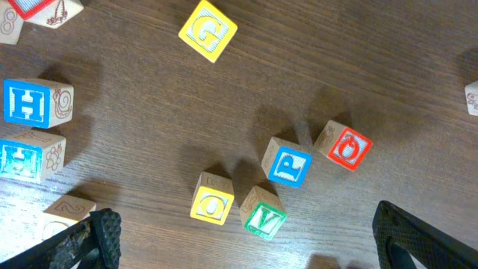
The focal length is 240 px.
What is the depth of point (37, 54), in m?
0.189
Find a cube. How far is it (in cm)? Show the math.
Location: (208, 31)
Opposite edges: (190, 17), (226, 44)
Span in the image = sqrt((226 - 190)**2 + (44 - 17)**2) = 45 px
True span ~ 3.0 cm
Distance from the camera = focal length * true span / span in the image = 240 * 3.0 / 45 = 16.0 cm
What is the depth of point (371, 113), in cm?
22.8
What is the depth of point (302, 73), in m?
0.212
